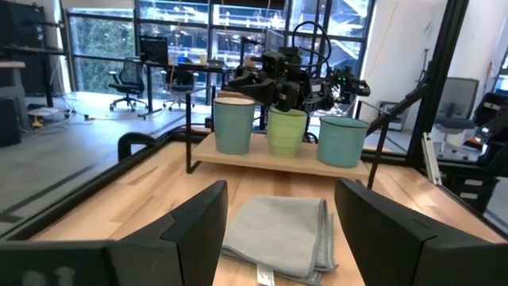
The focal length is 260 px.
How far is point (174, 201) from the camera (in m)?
0.465
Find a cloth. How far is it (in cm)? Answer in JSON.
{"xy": [279, 231], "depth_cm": 38.1}
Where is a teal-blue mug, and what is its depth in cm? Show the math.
Pixel: (233, 110)
Edges: (214, 125), (252, 125)
Apparent size = 252 - 214 = 38 px
Physical size: about 8.4 cm
Distance from the camera = focal length * physical size / apparent size = 260 * 8.4 / 38 = 57.5 cm
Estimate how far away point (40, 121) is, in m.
3.360
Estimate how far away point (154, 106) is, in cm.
484.1
